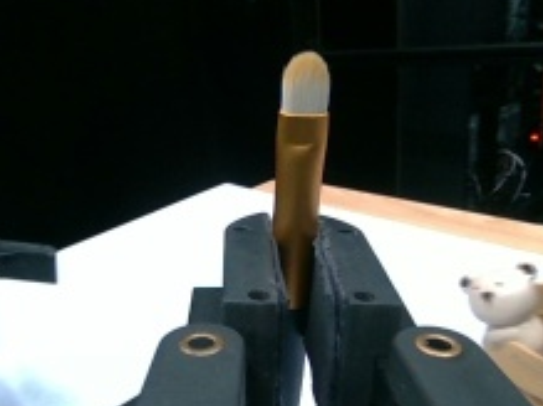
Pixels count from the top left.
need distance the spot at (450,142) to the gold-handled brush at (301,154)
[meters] Approximately 1.63 m.
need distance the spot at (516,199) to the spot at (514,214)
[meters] Approximately 0.06 m.
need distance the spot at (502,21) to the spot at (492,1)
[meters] Approximately 0.07 m.
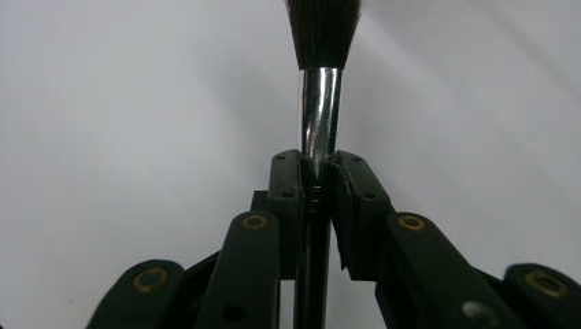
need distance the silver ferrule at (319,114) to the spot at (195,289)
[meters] Approximately 0.05 m.
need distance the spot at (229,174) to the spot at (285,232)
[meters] Approximately 0.08 m.
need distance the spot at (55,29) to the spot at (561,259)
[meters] Approximately 0.28 m.
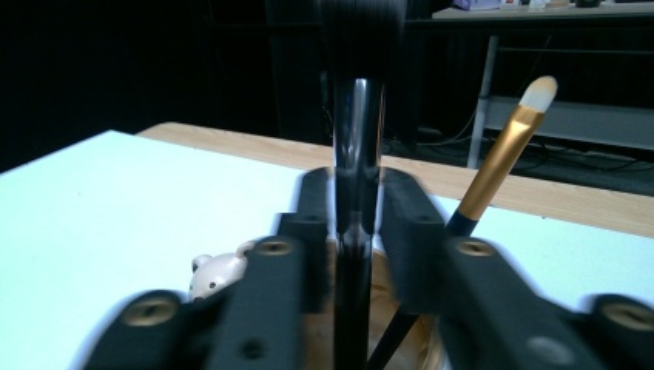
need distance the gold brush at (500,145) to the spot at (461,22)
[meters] Approximately 0.88 m.
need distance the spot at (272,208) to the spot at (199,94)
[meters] Approximately 1.31 m.
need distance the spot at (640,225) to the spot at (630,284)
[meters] Approximately 0.11 m.
